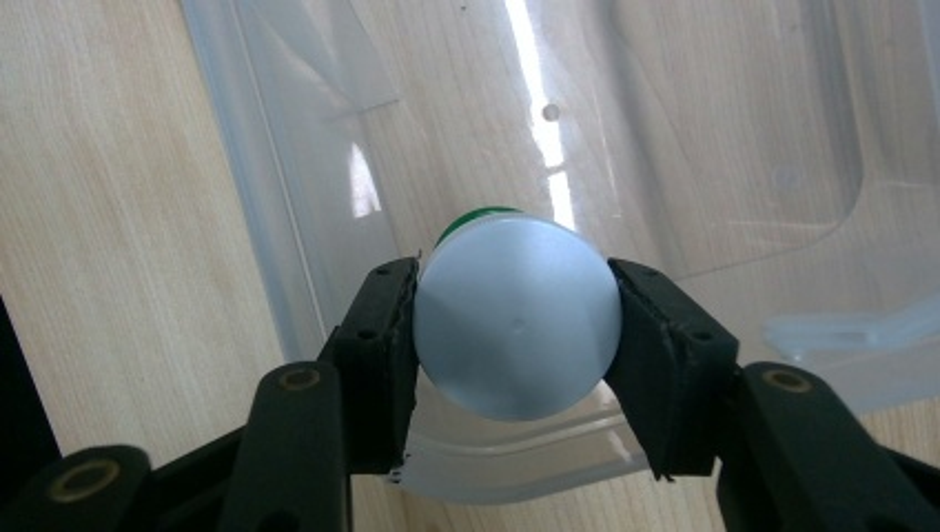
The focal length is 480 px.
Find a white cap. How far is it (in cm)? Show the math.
Location: (517, 298)
Opposite edges: (517, 213), (517, 420)
Size in pixels = 420 - 213 = 207 px
True size ≈ 3.7 cm
Depth = focal length * true size / size in pixels = 480 * 3.7 / 207 = 8.6 cm
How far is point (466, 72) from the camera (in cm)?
17.4
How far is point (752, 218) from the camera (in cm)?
17.9
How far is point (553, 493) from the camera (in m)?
0.19
